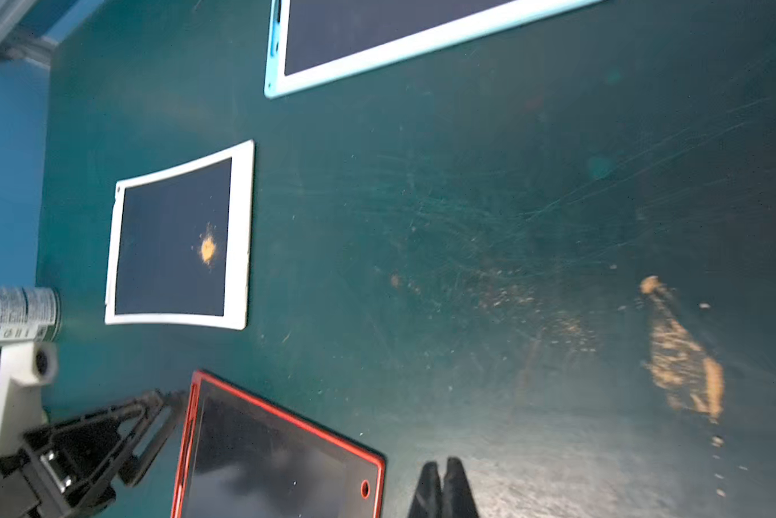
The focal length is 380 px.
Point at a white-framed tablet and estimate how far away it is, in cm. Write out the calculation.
Location: (181, 216)
Opposite edges: (175, 323), (182, 164)
Size in pixels = sqrt((182 - 175)**2 + (323 - 164)**2) = 159 px
Real size ~ 15.6 cm
Distance = focal length * real size / size in pixels = 380 * 15.6 / 159 = 37.3 cm
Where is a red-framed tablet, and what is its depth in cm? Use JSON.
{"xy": [276, 502], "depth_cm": 29.8}
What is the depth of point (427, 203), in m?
0.260
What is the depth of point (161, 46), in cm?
45.9
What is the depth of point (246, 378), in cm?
32.9
